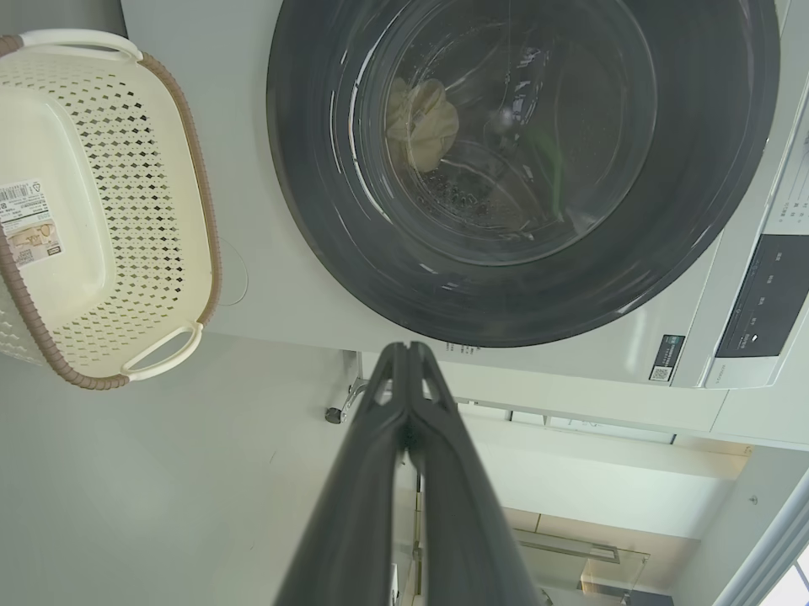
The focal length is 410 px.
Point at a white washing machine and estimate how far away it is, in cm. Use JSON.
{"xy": [537, 183], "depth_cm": 45.6}
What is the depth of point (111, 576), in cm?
52.0
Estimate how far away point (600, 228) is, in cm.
43.8
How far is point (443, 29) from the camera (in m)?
0.425
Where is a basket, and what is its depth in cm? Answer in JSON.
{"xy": [43, 141], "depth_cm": 39.4}
